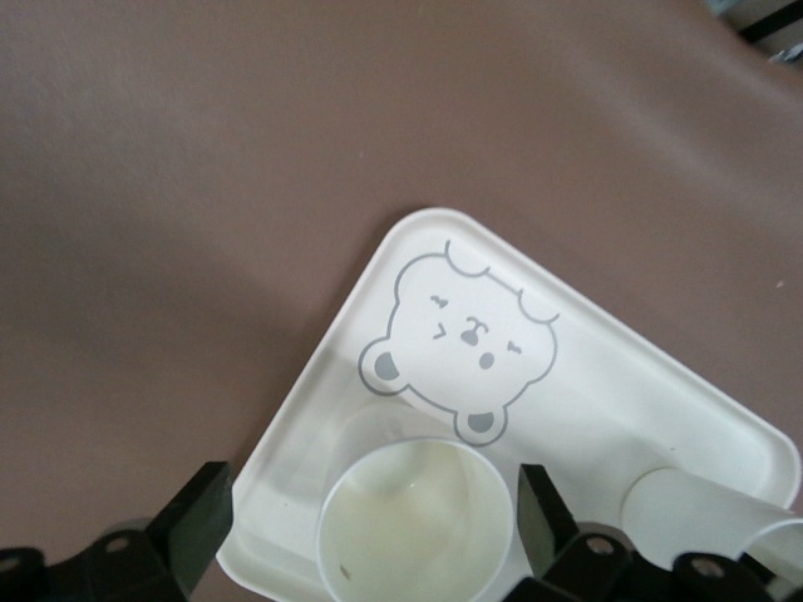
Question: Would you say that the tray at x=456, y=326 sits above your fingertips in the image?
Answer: Yes.

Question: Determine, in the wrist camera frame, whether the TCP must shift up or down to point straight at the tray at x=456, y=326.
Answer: Up.

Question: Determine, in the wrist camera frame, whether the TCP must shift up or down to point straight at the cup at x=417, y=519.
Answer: Down.

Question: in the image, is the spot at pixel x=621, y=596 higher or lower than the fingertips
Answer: Lower.

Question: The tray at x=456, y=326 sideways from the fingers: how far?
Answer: 3.7 centimeters right.

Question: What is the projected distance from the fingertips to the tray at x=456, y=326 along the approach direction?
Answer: Approx. 10.3 centimeters.

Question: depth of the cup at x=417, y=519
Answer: Approx. 24.5 centimeters.

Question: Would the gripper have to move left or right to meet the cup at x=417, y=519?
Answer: Right.

